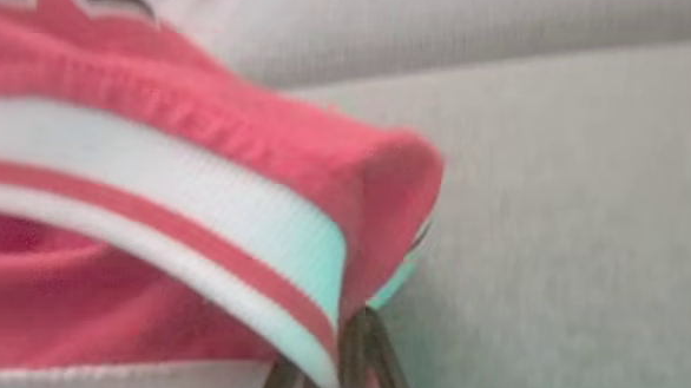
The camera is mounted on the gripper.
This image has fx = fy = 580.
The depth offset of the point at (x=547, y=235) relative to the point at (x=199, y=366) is 113mm.
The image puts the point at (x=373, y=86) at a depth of 325mm.
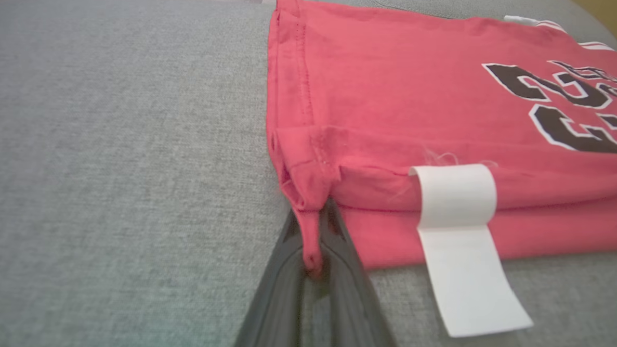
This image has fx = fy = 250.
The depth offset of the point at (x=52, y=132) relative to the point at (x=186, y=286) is 32mm.
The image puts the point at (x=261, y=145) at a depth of 113mm.
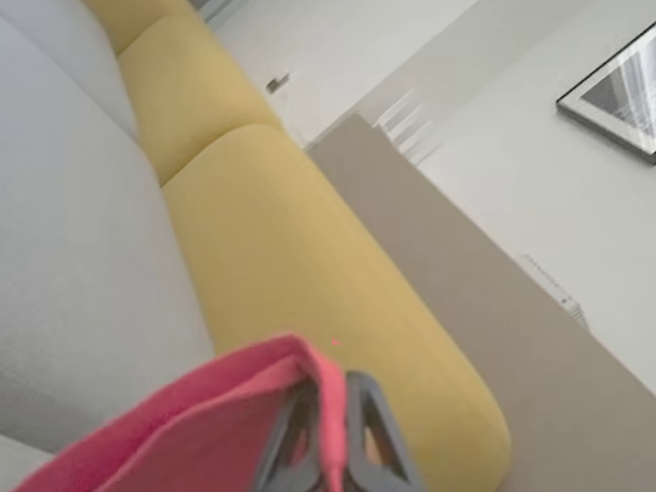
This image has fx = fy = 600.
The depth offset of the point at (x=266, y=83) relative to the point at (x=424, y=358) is 1581mm.
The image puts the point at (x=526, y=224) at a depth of 1604mm.
